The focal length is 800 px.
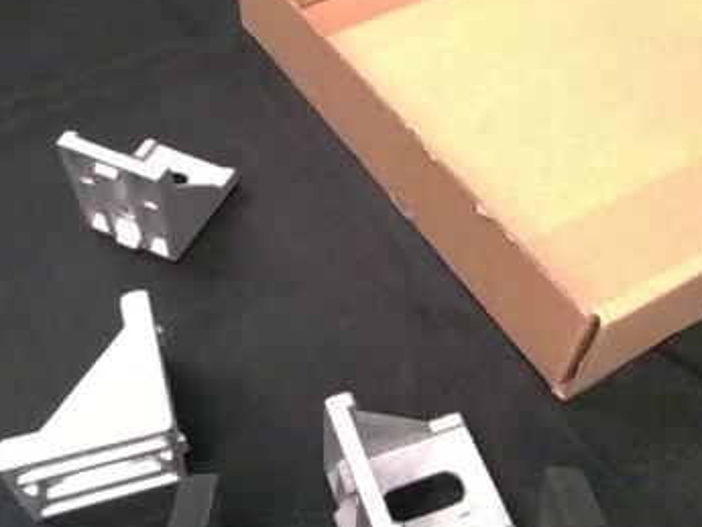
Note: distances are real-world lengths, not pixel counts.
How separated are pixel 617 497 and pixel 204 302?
0.129 metres

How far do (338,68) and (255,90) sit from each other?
5.0 cm

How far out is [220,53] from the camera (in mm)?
312

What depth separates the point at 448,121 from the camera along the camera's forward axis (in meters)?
0.293

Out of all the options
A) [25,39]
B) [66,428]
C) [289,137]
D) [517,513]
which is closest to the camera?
[66,428]

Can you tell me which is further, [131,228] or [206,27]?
[206,27]

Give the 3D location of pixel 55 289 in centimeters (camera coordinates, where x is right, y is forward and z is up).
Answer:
(-9.1, 24.5, -0.8)

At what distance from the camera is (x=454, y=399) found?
23.1 cm

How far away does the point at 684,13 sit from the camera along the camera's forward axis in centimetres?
33.8

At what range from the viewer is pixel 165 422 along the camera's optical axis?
186mm

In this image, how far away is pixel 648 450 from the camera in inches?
8.85

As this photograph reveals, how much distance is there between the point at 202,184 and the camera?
0.262m

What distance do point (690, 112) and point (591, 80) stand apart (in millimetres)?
38

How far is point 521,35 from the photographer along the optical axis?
1.063 ft

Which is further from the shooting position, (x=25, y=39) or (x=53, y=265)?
(x=25, y=39)

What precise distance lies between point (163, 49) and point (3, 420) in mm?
160

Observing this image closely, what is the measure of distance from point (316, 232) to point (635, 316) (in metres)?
0.104

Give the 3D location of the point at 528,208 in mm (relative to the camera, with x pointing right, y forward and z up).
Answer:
(59, 271, 19)

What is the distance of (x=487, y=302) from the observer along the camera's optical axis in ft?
0.803

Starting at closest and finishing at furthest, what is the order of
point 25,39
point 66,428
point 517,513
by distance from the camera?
1. point 66,428
2. point 517,513
3. point 25,39

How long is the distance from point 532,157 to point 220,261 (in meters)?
0.116

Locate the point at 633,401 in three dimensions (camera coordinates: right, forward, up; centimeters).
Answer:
(8.0, 23.3, -3.9)

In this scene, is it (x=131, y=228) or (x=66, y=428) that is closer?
(x=66, y=428)
